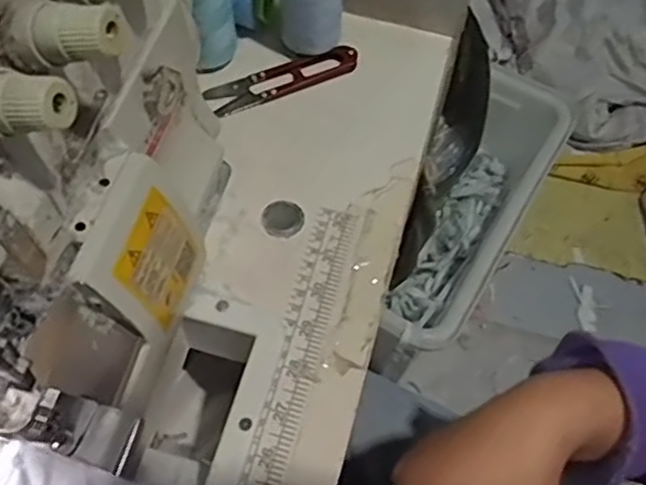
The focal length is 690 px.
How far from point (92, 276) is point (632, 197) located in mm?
1362

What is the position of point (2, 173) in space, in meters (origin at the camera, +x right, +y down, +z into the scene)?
(-0.114, -0.024, 0.242)

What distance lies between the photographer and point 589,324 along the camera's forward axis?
1275mm

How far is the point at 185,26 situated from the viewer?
369 mm

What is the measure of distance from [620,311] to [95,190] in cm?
118.1

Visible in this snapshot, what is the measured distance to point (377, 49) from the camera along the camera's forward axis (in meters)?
0.511

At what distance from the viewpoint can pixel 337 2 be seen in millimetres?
470

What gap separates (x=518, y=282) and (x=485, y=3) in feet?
1.961

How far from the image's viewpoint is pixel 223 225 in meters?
0.434

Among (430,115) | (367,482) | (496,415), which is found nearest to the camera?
(496,415)

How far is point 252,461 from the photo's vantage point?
36.2 cm

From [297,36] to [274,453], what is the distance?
11.02 inches

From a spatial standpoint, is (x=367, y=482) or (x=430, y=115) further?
(x=367, y=482)

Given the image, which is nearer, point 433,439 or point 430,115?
point 433,439

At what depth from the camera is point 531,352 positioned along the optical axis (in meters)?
1.277

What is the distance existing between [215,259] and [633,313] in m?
1.073

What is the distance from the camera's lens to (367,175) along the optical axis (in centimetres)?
45.5

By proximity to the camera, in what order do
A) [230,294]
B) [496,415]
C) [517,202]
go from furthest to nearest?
[517,202] > [230,294] > [496,415]

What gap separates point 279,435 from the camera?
0.369 metres

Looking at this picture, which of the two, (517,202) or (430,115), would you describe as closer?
(430,115)

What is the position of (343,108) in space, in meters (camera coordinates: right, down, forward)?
(0.014, -0.094, 0.483)

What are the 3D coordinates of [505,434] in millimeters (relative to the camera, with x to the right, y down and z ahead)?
(94, 99, 355)

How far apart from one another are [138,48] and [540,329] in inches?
43.43
